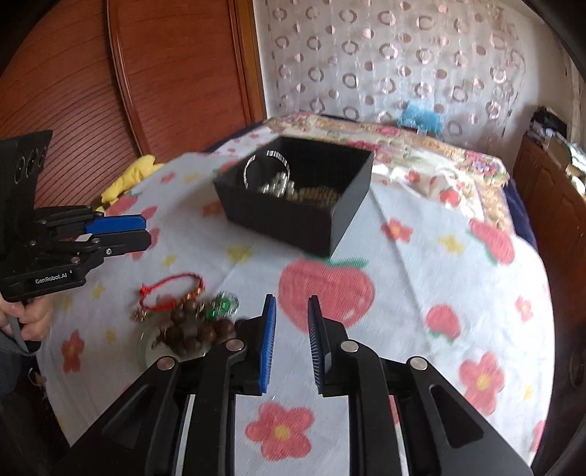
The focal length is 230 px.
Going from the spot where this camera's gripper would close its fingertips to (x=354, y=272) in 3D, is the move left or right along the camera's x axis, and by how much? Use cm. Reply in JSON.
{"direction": "right", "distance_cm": 5.3}

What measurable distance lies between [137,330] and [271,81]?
7.773 ft

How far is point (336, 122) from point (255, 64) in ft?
4.141

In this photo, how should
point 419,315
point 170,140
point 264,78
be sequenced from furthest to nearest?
1. point 264,78
2. point 170,140
3. point 419,315

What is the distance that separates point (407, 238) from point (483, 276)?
3.76 inches

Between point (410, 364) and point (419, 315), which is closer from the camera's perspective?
point (410, 364)

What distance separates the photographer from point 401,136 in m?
1.032

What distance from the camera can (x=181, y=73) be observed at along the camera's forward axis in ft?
2.263

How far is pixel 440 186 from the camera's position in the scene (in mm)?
579

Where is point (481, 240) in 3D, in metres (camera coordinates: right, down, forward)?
(0.222, -0.007, 0.194)

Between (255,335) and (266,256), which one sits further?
(266,256)

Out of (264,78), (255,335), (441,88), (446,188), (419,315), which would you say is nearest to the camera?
(255,335)

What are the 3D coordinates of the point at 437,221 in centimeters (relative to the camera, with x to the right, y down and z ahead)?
(16.9, -2.9, 22.1)

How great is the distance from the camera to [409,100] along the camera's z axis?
1.396 metres

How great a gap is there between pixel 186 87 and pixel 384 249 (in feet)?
3.523

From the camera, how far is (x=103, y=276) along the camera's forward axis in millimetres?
207

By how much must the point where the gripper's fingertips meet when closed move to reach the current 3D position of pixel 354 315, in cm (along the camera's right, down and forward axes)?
(4.6, 1.6, 3.2)

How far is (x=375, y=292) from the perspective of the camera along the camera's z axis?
0.566 feet

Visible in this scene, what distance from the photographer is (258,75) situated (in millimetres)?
1738

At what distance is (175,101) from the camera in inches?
29.27

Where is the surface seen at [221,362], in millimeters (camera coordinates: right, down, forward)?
(-23, 39, 66)

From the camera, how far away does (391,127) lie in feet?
3.606

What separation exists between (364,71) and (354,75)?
0.096 metres

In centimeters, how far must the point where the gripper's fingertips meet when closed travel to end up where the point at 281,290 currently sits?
5.5

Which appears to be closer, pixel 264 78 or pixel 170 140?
pixel 170 140

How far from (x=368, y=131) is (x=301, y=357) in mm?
1267

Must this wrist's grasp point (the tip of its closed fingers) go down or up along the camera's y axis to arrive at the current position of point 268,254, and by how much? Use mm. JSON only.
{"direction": "up", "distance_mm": 29}
